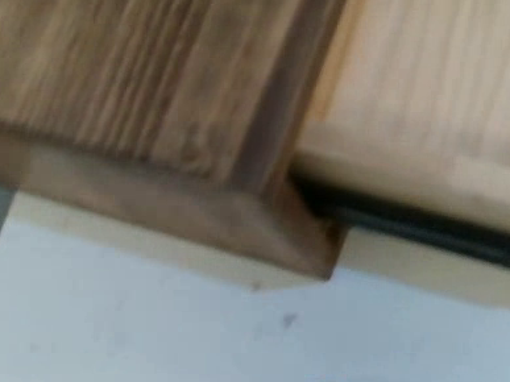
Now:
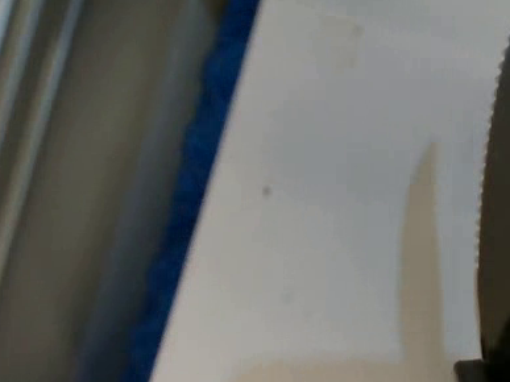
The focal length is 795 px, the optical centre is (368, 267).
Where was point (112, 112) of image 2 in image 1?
out of view
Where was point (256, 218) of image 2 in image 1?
out of view
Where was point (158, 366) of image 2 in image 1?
out of view
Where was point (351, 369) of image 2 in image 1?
out of view
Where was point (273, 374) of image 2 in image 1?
out of view
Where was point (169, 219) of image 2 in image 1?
out of view
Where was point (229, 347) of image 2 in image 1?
out of view
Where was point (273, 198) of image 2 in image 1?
out of view
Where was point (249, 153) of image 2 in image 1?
out of view
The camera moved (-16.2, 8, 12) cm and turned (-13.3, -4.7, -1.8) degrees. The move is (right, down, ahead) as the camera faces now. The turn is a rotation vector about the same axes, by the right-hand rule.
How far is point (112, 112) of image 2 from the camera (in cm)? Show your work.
In image 1: out of view, so can't triangulate
Depth: about 54.9 cm
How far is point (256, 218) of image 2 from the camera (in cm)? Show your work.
In image 1: out of view, so can't triangulate
Depth: about 34.2 cm
